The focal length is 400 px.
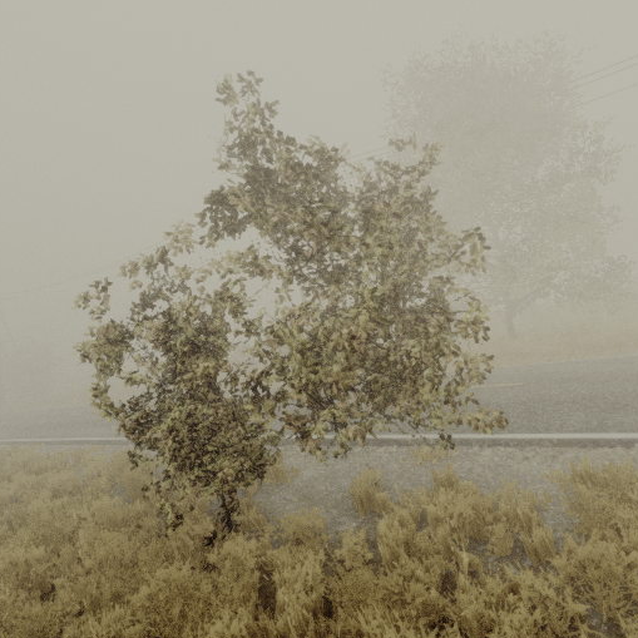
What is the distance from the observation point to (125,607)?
14.2ft

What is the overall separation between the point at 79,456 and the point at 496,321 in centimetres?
2475

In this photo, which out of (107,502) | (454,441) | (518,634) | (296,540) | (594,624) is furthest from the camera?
(454,441)

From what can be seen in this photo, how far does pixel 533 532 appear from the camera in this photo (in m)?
4.31

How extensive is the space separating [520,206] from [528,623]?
1632 centimetres

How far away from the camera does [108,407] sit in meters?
4.79

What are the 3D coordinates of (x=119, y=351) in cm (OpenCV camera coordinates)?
(-253, 39, 508)

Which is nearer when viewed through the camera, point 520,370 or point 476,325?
point 476,325

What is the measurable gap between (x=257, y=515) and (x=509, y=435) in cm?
457

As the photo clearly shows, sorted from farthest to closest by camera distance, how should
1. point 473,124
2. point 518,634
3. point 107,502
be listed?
point 473,124 > point 107,502 > point 518,634

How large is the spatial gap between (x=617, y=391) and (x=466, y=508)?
584 centimetres

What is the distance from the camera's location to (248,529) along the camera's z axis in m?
5.98

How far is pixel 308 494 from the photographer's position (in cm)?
675

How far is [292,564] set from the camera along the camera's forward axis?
447cm

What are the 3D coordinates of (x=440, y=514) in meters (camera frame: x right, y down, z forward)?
(1.37, 2.19, 4.74)

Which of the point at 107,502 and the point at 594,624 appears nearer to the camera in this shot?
the point at 594,624

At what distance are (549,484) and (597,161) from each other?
49.7 ft

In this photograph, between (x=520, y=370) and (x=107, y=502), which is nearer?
(x=107, y=502)

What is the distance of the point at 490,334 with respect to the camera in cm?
2466

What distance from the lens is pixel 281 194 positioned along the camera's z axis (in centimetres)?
532

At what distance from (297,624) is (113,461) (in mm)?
6954

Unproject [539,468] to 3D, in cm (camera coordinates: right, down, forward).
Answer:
(330, 220, 624)
